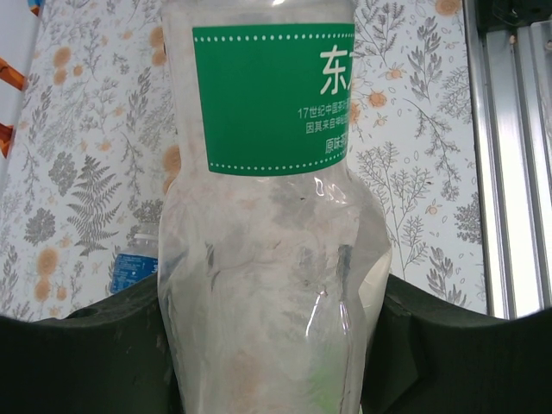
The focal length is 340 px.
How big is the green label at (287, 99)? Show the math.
True span ~ 3.0 cm
Endpoints: (200, 102), (349, 97)
Span in pixels = sqrt((349 - 200)**2 + (102 - 97)**2) = 149 px
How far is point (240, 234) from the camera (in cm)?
7.3
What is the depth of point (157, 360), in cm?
7.9
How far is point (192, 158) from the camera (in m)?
0.07
